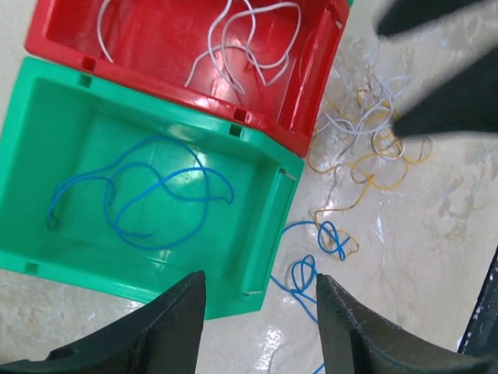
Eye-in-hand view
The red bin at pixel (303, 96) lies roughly 6 in from the fingertips.
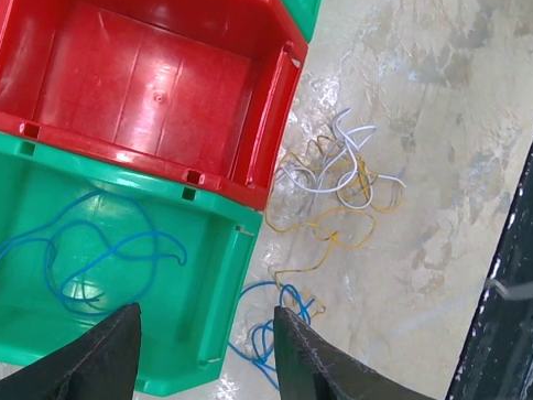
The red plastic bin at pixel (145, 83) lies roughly 9 in from the fingertips.
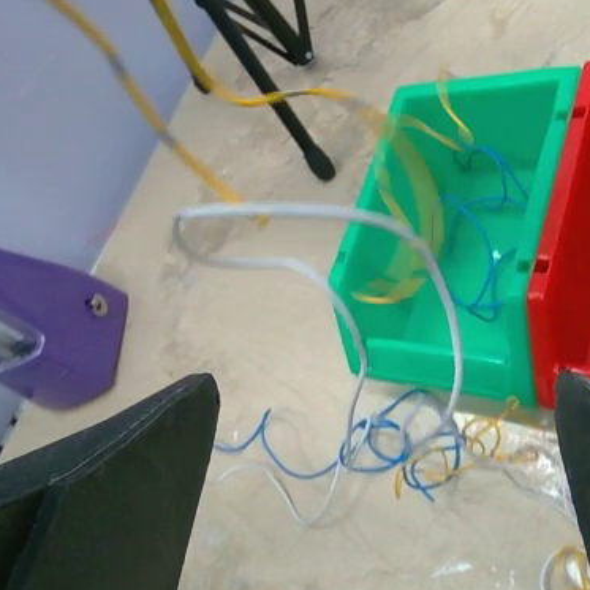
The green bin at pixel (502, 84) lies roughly 10 in from the fingertips.
